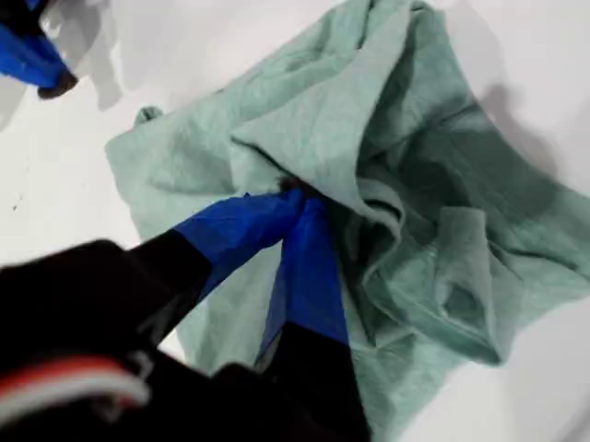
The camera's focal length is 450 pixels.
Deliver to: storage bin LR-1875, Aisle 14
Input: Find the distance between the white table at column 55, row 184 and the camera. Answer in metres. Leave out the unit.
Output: 0.292
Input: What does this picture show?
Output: It shows a gripper with blue-covered fingers at a rumpled, soft green piece of fabric on a white surface.
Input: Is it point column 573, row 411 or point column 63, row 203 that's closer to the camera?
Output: point column 573, row 411
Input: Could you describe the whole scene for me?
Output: A crumpled, pale green cloth lies on a white surface. A gripper with blue-wrapped fingers reaches in from the lower left and appears to be pinching the fabric. Part of another blue and black object shows in the upper left corner.
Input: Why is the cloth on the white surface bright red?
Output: It isn't red; it's pale green.
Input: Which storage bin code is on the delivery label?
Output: LR-1875
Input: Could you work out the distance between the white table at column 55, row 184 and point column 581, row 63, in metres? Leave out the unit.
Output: 0.289
